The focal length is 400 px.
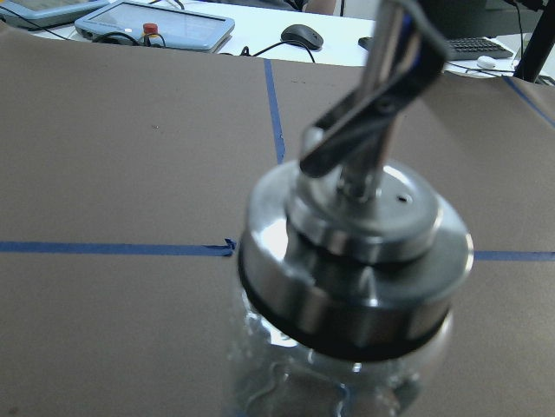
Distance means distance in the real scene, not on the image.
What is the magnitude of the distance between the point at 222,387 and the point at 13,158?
27.9 cm

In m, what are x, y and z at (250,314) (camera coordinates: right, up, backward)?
(-0.009, -0.035, -0.130)

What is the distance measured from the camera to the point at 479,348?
0.264 meters

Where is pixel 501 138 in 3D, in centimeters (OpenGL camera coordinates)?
(28.3, 8.7, -50.9)

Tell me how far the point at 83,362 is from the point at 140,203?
139 mm

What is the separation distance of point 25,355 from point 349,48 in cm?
97.7

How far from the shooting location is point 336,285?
109 mm

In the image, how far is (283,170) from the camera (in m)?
0.137

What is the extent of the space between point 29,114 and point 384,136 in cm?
42.6

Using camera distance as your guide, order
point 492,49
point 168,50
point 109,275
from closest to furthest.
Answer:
point 109,275 → point 168,50 → point 492,49

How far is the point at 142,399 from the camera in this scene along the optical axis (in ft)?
0.697

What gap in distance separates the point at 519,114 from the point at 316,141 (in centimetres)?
58.9

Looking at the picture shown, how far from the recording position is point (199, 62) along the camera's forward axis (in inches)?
22.46

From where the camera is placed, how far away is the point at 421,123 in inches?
20.12

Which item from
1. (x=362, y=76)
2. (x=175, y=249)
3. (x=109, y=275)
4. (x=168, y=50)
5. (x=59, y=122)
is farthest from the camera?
(x=168, y=50)

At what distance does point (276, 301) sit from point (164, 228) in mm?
212

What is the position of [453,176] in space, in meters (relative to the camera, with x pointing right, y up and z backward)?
(0.185, 0.032, -0.425)

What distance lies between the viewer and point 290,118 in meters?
0.476

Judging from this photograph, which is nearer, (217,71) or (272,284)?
(272,284)

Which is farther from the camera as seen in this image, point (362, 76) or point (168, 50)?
point (168, 50)

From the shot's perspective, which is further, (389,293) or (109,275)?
(109,275)

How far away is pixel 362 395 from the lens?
0.144 meters

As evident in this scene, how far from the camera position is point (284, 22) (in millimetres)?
1113
